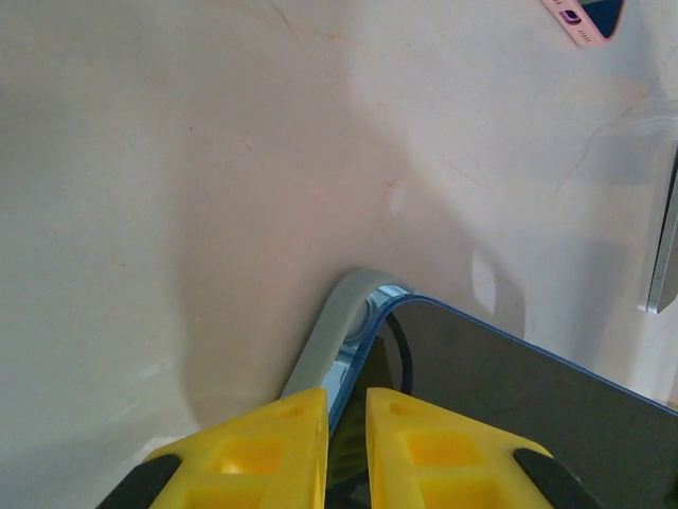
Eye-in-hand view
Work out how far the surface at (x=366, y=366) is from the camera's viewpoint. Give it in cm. 10.7 centimeters
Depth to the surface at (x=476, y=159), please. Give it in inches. 5.8 inches
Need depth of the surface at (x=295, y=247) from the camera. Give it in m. 0.104 meters
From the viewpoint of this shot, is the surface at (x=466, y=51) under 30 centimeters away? Yes
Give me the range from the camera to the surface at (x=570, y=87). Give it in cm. 18.6 centimeters
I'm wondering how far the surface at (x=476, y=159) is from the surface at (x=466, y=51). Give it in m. 0.036 meters
